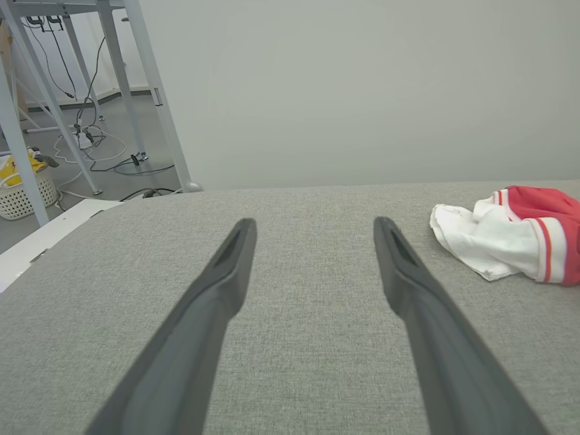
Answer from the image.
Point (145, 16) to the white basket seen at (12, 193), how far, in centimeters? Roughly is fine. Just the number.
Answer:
97
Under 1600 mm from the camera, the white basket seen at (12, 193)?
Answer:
yes
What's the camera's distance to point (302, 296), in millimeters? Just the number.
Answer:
235
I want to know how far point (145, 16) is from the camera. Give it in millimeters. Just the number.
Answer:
501
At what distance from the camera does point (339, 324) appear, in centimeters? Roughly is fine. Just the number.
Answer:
21
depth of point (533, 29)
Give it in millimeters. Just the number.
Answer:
432
